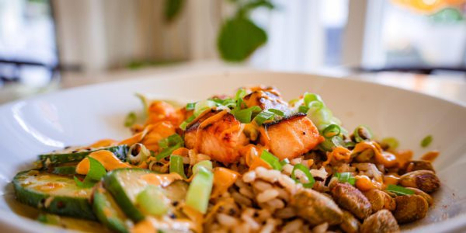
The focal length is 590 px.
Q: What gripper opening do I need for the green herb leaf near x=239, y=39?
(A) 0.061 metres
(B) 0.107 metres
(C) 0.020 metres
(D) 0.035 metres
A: A
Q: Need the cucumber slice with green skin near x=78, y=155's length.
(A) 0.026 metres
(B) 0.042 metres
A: B
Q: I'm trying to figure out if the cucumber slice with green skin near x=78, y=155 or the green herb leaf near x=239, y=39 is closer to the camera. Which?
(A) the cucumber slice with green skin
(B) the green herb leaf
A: A
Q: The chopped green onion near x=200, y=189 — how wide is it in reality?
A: 0.009 metres.
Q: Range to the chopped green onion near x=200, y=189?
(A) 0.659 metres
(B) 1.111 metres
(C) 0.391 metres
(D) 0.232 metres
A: D
